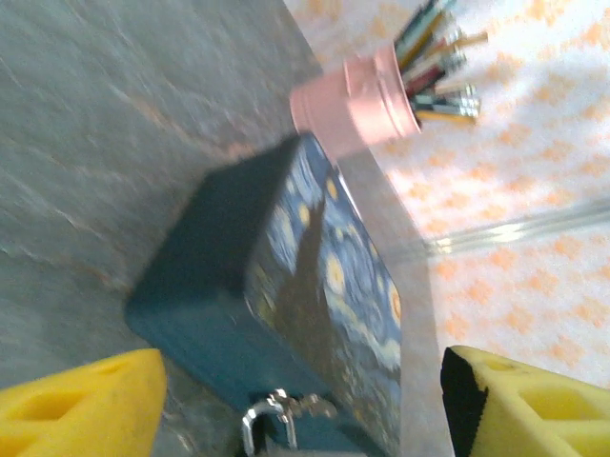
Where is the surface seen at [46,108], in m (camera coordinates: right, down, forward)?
(-0.111, -0.053, 0.163)

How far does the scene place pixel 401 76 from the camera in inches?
13.55

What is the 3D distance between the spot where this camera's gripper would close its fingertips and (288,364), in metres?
0.069

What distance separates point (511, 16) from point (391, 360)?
0.483 meters

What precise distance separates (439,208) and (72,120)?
76.5cm

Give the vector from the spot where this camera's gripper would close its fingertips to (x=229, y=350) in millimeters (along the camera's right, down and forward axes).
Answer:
(-32, 18, 69)

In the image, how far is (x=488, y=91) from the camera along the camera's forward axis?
22.69 inches

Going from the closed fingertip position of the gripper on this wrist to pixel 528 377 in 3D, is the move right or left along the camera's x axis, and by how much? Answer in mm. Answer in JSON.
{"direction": "right", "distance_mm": 43}

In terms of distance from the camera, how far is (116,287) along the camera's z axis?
6.80 inches

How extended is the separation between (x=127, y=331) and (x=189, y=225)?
6.1cm

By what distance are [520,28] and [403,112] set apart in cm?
29.1

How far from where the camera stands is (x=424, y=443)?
1.727 ft

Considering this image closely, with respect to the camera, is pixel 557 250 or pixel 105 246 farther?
pixel 557 250

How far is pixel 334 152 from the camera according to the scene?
404 millimetres

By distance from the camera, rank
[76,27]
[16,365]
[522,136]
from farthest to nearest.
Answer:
1. [522,136]
2. [76,27]
3. [16,365]

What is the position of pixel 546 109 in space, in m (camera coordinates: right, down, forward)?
(0.395, -0.192, 0.595)

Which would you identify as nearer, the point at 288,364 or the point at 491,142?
the point at 288,364

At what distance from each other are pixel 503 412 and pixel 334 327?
0.416 feet

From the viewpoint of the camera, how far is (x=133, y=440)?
78 millimetres

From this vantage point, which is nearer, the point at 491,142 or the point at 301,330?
the point at 301,330

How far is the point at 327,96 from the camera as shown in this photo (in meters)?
0.372

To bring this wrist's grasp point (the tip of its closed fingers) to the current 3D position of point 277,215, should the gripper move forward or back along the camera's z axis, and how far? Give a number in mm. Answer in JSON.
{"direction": "forward", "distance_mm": 73}

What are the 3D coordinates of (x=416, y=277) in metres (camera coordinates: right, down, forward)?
(0.222, 0.093, 0.719)

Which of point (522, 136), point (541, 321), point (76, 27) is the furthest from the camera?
point (541, 321)

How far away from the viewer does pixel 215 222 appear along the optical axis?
18.4cm

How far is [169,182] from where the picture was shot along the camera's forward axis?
0.217m

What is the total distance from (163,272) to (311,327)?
7.3 centimetres
